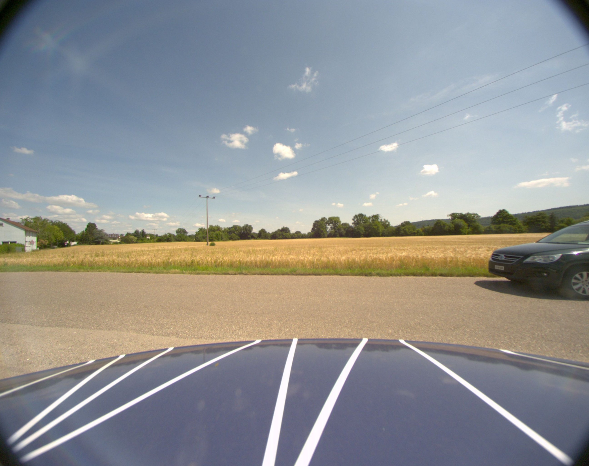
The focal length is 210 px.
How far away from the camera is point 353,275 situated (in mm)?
7515

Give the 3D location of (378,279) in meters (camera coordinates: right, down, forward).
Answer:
(2.83, 1.51, 7.12)

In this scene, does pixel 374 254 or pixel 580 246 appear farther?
pixel 374 254

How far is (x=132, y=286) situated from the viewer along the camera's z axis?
23.4 feet

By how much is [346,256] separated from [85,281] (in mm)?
11247

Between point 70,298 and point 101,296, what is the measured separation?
73 centimetres

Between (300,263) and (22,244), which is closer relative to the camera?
(300,263)

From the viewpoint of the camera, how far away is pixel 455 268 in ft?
27.0

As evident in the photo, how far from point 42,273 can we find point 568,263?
20.6 m

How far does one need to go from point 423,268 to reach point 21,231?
106298mm

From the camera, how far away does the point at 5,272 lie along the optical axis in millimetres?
11960

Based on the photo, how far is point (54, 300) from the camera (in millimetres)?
5685

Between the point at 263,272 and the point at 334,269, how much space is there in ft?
10.0

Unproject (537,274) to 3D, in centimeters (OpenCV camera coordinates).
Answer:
(571, 94, 489)

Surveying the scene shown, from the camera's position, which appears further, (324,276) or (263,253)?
(263,253)

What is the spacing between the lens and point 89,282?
25.7 feet

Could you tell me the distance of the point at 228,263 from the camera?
401 inches

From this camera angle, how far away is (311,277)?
24.9 ft

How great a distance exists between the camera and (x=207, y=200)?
51600mm

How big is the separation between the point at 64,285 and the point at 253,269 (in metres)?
6.73

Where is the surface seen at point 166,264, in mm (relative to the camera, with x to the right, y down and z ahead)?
(-6897, 1546, 11017)

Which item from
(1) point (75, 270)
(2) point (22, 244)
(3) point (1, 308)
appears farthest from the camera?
(2) point (22, 244)

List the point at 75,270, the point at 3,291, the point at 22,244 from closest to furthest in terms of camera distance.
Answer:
the point at 3,291 < the point at 75,270 < the point at 22,244
